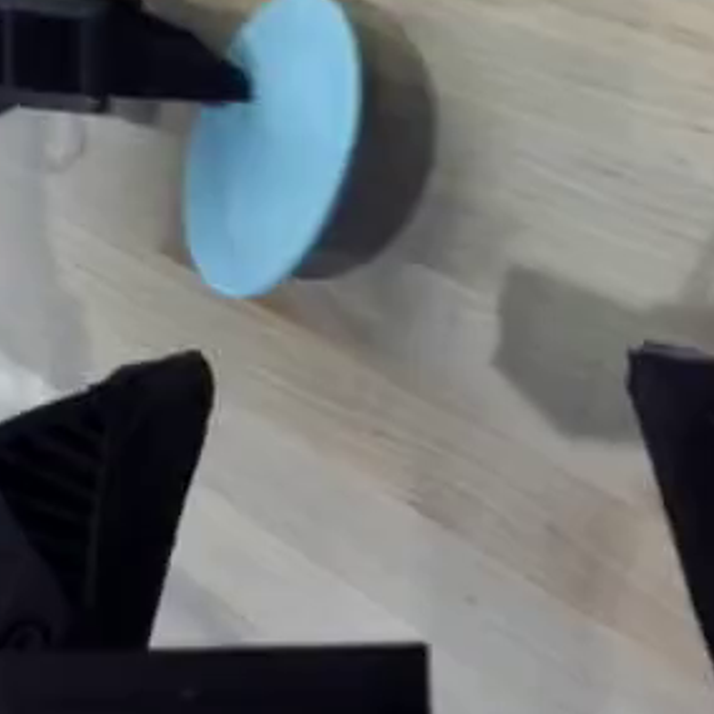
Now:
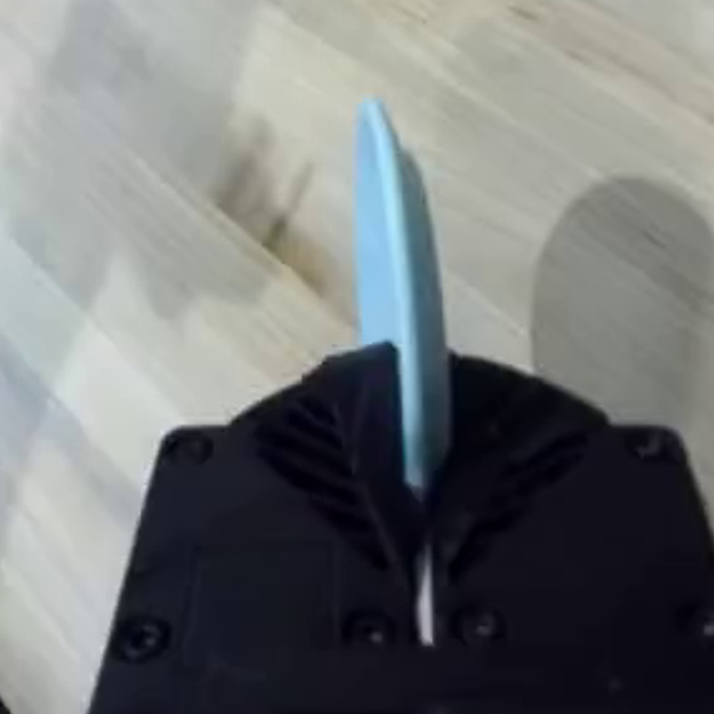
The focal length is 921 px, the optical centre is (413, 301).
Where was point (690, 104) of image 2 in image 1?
[608, 13]
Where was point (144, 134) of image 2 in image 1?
[74, 201]
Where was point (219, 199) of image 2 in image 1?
[163, 249]
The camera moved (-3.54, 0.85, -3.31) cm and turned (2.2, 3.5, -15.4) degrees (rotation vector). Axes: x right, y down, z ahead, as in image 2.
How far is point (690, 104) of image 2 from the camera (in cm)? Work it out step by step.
In image 1: (608, 13)
Lens distortion: small
Corrected for the turn = (608, 13) rotated by (-2.2, -3.5, 15.4) degrees = (612, 107)
Parallax in x = 612 − 690 = -78 px
Pixels from centre = 612 − 413 = 199 px
Depth = (focal length × move right − pixels from centre × move ahead) ÷ parallax = (921 × (-3.54) − 199 × (-3.31)) ÷ (-78) = (-3260.34 − (-658.69)) ÷ (-78) = -2601.65 ÷ (-78) = 33.4 cm
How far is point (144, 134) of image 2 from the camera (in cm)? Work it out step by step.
In image 1: (74, 201)
Lens distortion: small
Corrected for the turn = (74, 201) rotated by (-2.2, -3.5, 15.4) degrees = (46, 139)
Parallax in x = 46 − 144 = -98 px
Pixels from centre = 46 − 413 = -367 px
Depth = (focal length × move right − pixels from centre × move ahead) ÷ parallax = (921 × (-3.54) − (-367) × (-3.31)) ÷ (-98) = (-3260.34 − 1214.77) ÷ (-98) = -4475.11 ÷ (-98) = 45.7 cm
